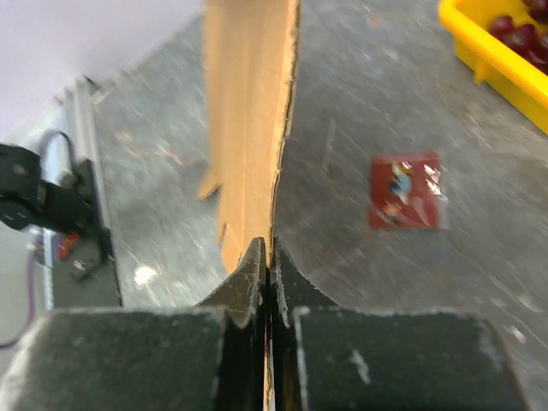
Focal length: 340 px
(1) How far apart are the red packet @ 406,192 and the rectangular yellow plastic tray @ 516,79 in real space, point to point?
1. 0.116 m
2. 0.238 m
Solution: 1. 0.116 m
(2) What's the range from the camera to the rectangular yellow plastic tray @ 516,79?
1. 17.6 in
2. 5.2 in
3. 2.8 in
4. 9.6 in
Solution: 4. 9.6 in
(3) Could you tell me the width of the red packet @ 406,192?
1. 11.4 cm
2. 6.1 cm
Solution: 2. 6.1 cm
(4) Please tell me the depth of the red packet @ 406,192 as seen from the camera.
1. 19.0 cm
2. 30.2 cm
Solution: 2. 30.2 cm
